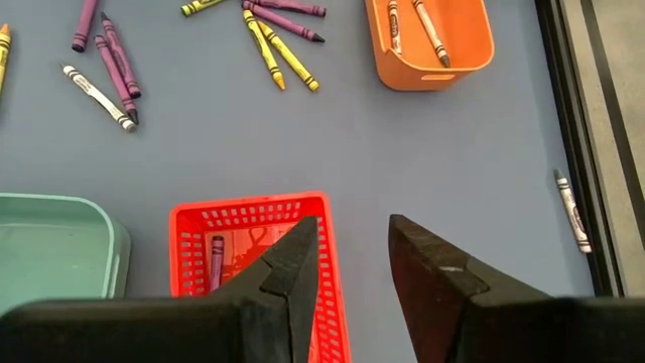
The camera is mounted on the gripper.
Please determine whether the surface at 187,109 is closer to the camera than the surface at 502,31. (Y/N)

Y

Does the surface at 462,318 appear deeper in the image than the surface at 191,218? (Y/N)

N

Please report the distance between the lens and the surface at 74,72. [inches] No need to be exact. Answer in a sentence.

From the viewpoint of this photo, the surface at 74,72 is 11 inches away.

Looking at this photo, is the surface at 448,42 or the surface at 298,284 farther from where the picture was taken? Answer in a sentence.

In terms of distance to the camera, between the surface at 448,42 and the surface at 298,284 the larger belongs to the surface at 448,42.

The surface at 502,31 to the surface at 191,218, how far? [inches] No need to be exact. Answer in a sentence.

The Euclidean distance from the surface at 502,31 to the surface at 191,218 measures 16 inches.

